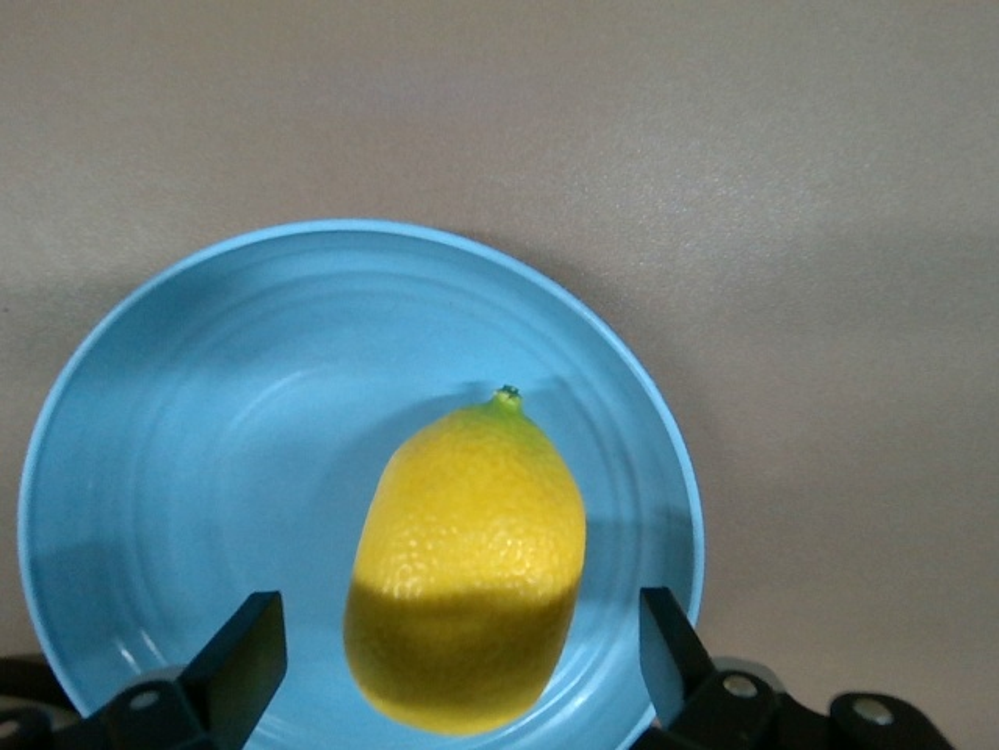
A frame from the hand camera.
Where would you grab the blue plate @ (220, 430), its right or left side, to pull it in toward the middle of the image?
right
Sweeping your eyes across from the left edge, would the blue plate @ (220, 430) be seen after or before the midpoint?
before
